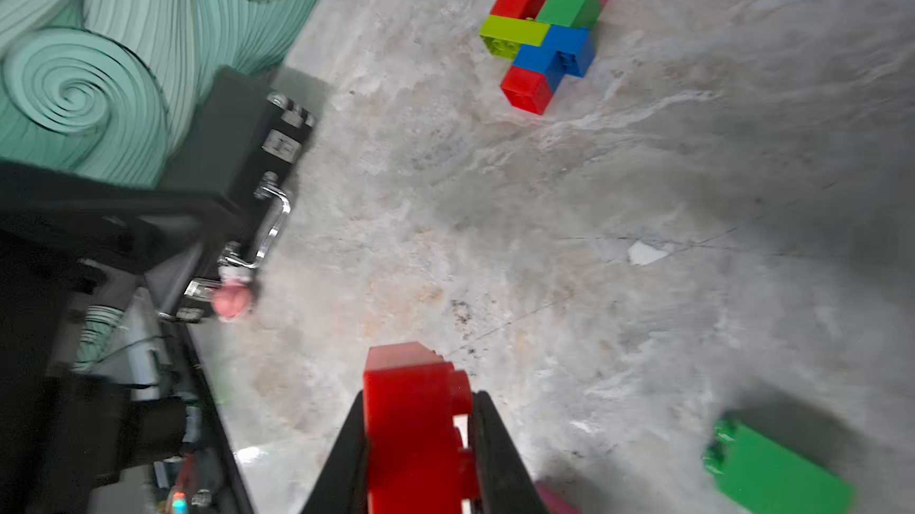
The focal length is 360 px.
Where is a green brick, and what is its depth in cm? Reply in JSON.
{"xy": [570, 9], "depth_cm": 28.4}
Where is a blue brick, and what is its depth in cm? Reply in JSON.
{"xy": [535, 57], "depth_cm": 28.9}
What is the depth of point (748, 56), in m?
0.239
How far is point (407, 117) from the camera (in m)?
0.395
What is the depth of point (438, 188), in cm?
34.6
